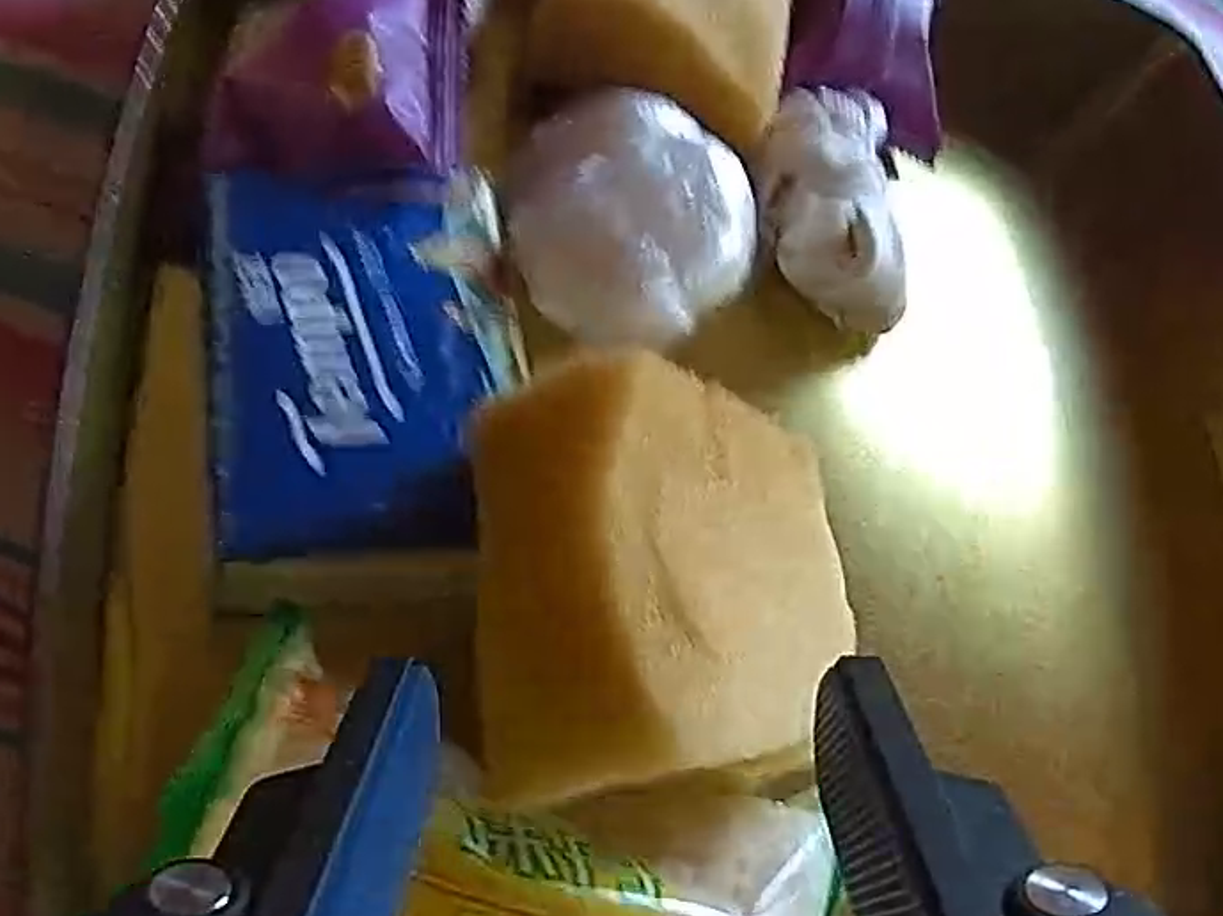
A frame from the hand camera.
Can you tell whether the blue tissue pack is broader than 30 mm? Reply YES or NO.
YES
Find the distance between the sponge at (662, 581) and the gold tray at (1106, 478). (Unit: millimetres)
171 mm
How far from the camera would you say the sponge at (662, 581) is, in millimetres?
137 mm
